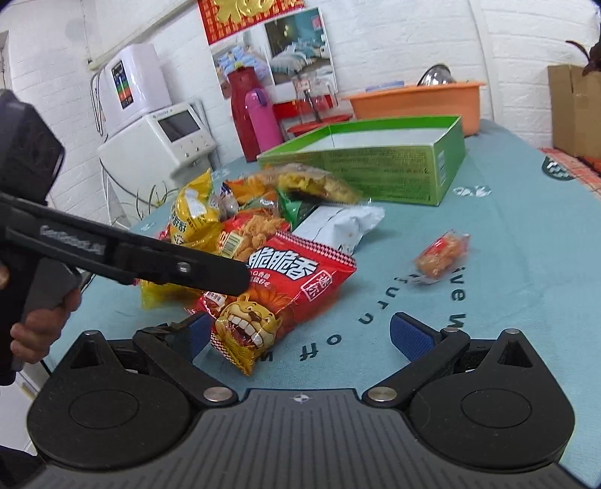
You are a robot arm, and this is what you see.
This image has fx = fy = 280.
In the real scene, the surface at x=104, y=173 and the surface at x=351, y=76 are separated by 1016 mm, point to point.
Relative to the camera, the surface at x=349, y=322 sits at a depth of 177 mm.
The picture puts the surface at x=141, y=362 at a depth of 74 mm.
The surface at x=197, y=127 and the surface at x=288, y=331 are 900 mm apart.
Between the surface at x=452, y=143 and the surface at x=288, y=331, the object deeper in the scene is the surface at x=452, y=143.
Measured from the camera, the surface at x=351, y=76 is 675 mm away.
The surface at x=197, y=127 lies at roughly 864 mm from the camera.
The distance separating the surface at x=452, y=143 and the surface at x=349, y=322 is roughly 269 mm.
